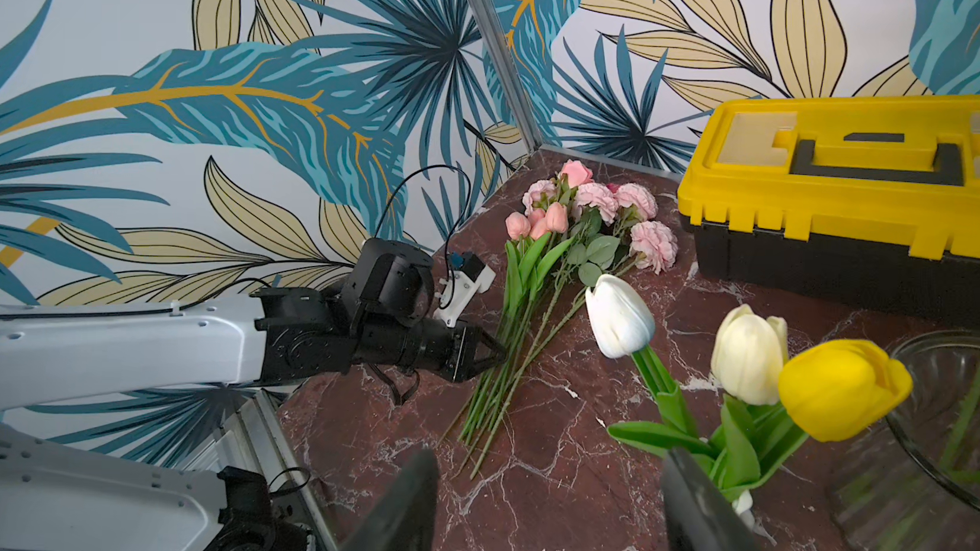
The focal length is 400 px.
The vase seen at (x=925, y=528) - right of the hand or not?
Answer:
yep
How far from the tips of my gripper is the white tulip seen at (x=621, y=317)?
Answer:
0.132 m
Should you shift left or right to be lined up with the yellow tulip seen at (x=842, y=384)?
Answer:
right
In the tool frame, what's the up-or-down component of the offset to the vase seen at (x=925, y=528) from the tool axis?
Answer:
down: 0.194 m
How far does the arm still need to advance before the fingertips are even with the yellow tulip seen at (x=842, y=384)?
Answer:
0.054 m
